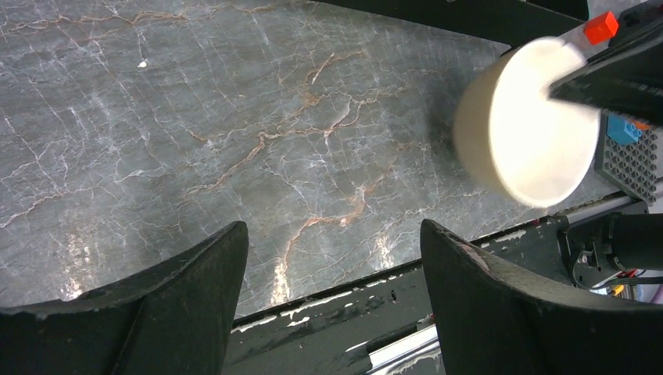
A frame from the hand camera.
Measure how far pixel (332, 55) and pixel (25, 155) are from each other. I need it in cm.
19.7 centimetres

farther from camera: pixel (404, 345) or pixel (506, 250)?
pixel (506, 250)

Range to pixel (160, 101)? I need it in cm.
19.9 centimetres

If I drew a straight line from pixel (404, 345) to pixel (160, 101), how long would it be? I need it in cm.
23.7 centimetres

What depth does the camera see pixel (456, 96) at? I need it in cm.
31.6 centimetres

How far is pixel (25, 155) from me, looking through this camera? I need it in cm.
16.8 centimetres

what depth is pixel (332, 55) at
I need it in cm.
25.8 centimetres

